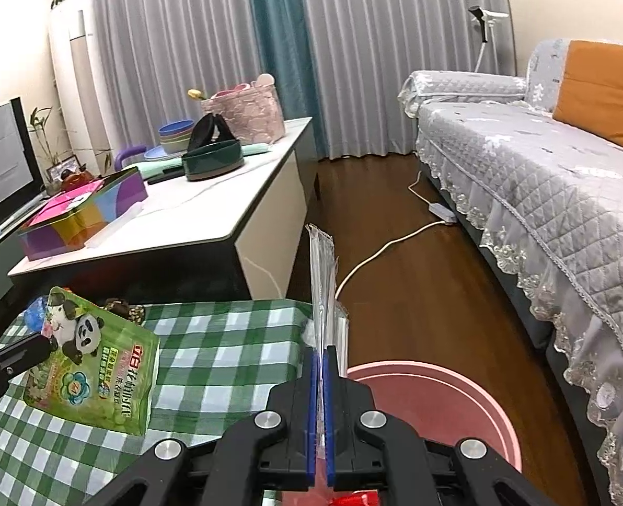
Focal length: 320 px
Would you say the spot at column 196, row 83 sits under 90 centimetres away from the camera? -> Nope.
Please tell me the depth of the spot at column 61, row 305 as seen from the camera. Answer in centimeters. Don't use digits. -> Eighteen centimetres.
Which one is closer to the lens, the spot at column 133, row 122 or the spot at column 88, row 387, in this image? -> The spot at column 88, row 387.
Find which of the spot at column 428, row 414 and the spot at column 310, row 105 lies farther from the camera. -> The spot at column 310, row 105.
